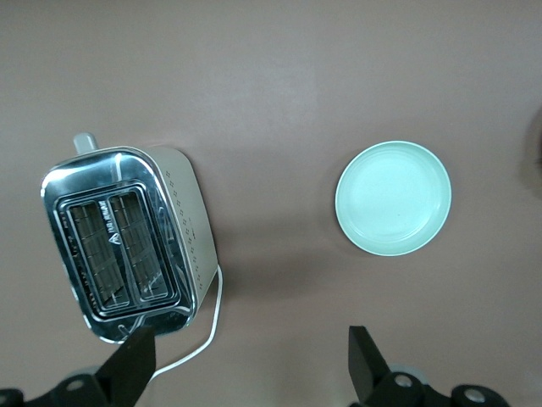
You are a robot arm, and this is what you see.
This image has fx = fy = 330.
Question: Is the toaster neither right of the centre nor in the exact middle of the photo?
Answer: yes

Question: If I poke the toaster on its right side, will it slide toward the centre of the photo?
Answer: no

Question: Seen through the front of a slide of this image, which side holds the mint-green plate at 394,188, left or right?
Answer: right

